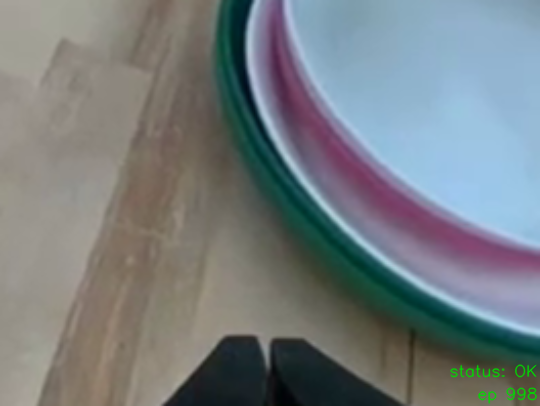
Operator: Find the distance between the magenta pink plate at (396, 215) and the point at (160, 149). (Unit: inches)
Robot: 4.0 inches
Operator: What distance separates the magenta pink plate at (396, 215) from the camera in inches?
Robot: 13.2 inches
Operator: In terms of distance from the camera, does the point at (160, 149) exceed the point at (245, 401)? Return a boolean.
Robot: true
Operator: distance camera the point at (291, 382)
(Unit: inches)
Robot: 3.5 inches
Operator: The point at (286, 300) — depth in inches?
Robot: 13.7 inches
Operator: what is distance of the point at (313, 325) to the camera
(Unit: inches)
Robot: 13.7 inches
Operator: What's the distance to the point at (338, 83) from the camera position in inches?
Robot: 15.0 inches
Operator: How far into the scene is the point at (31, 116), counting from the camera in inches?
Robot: 14.0 inches
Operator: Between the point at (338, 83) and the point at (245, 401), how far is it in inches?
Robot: 12.1 inches
